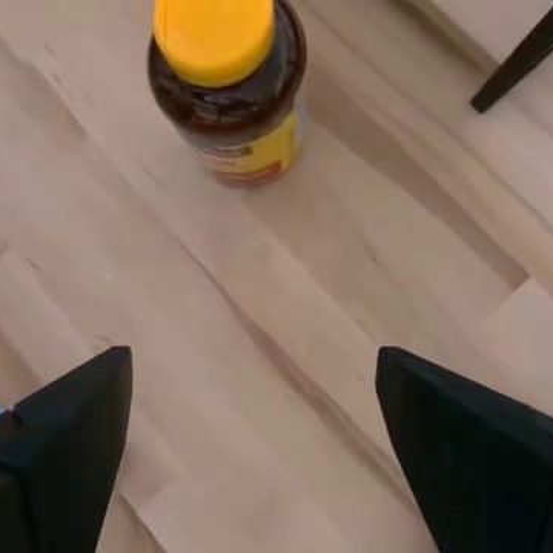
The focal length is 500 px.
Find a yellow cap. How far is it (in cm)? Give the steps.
Pixel: (214, 33)
Opposite edges: (157, 43), (271, 43)
Size in the image = 271 - 157 = 114 px
True size: about 4.4 cm
Distance from the camera = focal length * true size / size in the image = 500 * 4.4 / 114 = 19.3 cm
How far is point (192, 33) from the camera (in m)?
0.190
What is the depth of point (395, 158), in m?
0.307
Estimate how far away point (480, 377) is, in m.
0.293
